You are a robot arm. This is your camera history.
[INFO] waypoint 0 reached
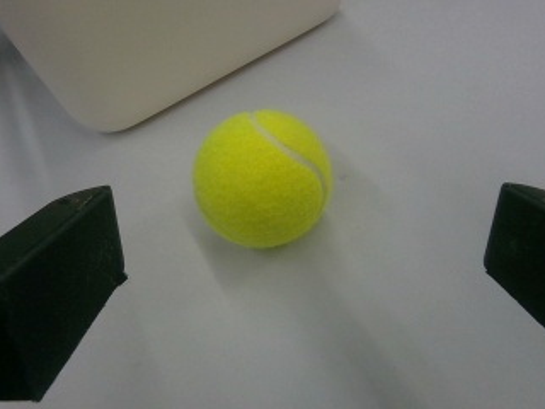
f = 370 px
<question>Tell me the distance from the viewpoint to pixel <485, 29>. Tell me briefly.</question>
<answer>The distance from the camera to pixel <485, 29> is 11.1 in.</answer>
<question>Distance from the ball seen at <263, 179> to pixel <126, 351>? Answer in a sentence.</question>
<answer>distance from pixel <126, 351> to the ball seen at <263, 179> is roughly 4.2 in</answer>
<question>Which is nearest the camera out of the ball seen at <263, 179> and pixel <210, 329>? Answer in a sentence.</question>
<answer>Weighing the ball seen at <263, 179> against pixel <210, 329> for camera distance, the nearer is the ball seen at <263, 179>.</answer>
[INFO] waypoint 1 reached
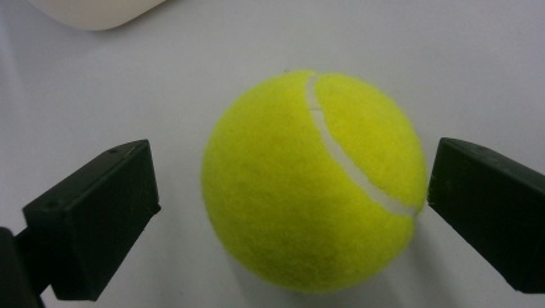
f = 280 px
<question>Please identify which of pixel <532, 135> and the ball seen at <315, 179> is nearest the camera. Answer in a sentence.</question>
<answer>Measured from the camera, the closer of pixel <532, 135> and the ball seen at <315, 179> is the ball seen at <315, 179>.</answer>
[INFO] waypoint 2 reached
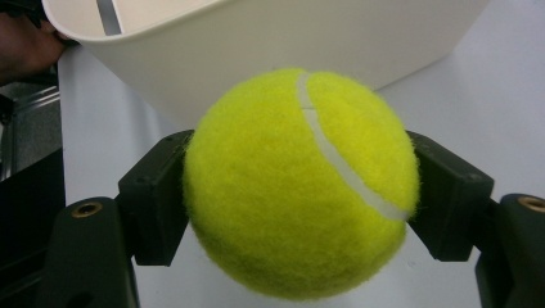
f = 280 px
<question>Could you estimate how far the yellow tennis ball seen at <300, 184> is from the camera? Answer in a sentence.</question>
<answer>The camera is separated from the yellow tennis ball seen at <300, 184> by 2.6 in.</answer>
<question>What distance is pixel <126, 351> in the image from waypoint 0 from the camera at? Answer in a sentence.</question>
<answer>Relative to the camera, pixel <126, 351> in the image from waypoint 0 sits at a depth of 6.9 in.</answer>
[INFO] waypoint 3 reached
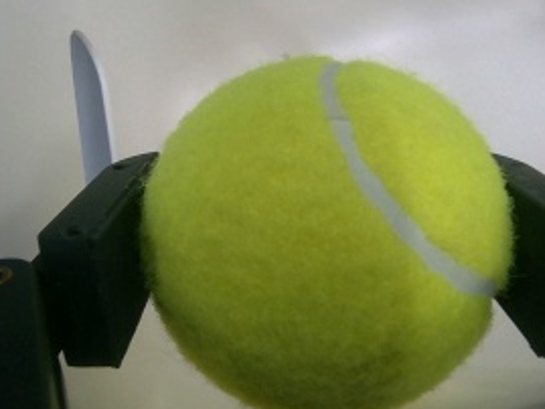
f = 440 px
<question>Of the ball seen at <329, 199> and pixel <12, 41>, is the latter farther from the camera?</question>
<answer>yes</answer>
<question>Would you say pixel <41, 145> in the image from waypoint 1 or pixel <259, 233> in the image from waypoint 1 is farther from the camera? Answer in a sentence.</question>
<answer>Ranking pixel <41, 145> in the image from waypoint 1 and pixel <259, 233> in the image from waypoint 1 by depth, the farther comes out as pixel <41, 145> in the image from waypoint 1.</answer>
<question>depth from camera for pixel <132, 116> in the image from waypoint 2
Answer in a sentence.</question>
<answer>The depth of pixel <132, 116> in the image from waypoint 2 is 10.6 in.</answer>
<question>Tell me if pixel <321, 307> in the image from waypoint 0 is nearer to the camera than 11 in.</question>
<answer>yes</answer>
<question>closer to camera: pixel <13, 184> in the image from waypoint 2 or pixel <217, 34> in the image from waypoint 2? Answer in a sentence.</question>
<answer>When pixel <13, 184> in the image from waypoint 2 and pixel <217, 34> in the image from waypoint 2 are compared by distance to the camera, the closer is pixel <217, 34> in the image from waypoint 2.</answer>
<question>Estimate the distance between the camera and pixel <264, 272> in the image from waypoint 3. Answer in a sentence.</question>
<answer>The photo places pixel <264, 272> in the image from waypoint 3 at a depth of 2.6 in.</answer>
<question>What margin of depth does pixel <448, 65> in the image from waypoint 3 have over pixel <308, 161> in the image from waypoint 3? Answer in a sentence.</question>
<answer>Depth-wise, pixel <448, 65> in the image from waypoint 3 exceeds pixel <308, 161> in the image from waypoint 3 by 6.9 in.</answer>
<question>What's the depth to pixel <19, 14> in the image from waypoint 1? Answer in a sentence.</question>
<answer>The camera depth at pixel <19, 14> in the image from waypoint 1 is 6.5 in.</answer>
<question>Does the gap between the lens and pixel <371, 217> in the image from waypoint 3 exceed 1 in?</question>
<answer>yes</answer>
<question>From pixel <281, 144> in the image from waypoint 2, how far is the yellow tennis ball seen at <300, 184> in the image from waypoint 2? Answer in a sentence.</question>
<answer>The distance of pixel <281, 144> in the image from waypoint 2 from the yellow tennis ball seen at <300, 184> in the image from waypoint 2 is about 0.4 in.</answer>
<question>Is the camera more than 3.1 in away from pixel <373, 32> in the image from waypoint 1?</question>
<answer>yes</answer>
